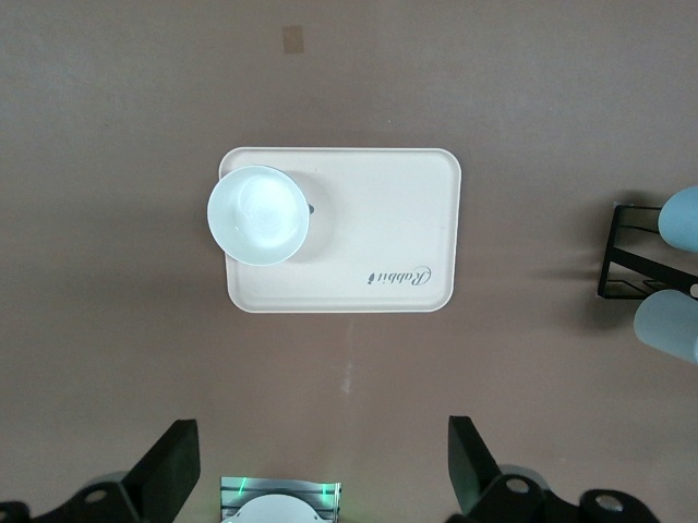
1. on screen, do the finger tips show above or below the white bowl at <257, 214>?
below
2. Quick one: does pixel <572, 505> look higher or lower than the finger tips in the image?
lower
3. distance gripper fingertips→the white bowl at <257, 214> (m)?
0.409
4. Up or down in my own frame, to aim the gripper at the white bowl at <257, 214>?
up
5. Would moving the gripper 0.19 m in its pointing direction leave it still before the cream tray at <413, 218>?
yes
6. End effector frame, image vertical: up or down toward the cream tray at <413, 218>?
up
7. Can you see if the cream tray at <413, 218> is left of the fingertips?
no
